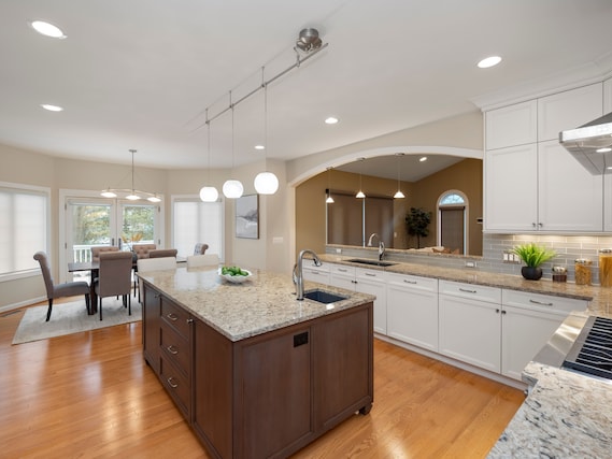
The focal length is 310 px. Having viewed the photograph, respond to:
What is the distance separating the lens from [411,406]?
2.44m

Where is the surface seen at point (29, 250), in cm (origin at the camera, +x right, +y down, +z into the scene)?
(-481, 38, 509)

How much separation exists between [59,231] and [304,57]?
19.4 feet

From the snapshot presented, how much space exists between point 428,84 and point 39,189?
6297mm

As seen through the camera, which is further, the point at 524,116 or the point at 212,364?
the point at 524,116

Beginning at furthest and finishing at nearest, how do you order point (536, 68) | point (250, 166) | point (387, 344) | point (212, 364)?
point (250, 166) > point (387, 344) > point (536, 68) > point (212, 364)

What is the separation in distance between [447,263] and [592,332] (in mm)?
2284

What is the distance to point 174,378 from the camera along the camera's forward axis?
2.30 metres

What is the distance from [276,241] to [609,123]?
15.9ft

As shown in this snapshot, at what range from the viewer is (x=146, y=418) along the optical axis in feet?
7.27

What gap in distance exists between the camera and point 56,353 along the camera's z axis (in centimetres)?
323

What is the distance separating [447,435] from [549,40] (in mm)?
2733

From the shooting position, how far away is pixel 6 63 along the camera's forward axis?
7.36ft

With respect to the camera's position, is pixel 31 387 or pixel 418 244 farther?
pixel 418 244

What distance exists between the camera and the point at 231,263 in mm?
6970

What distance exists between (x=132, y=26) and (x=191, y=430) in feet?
8.85

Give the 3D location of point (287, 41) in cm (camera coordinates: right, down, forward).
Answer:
(-13, -125, 204)

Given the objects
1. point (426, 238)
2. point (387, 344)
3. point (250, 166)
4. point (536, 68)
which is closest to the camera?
point (536, 68)

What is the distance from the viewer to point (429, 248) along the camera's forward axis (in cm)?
436

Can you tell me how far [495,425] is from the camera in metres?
2.25

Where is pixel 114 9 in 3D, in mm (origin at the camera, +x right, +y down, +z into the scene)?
(-1092, -1255, 1692)

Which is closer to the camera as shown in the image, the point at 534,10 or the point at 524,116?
the point at 534,10

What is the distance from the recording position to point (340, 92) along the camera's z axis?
284 centimetres
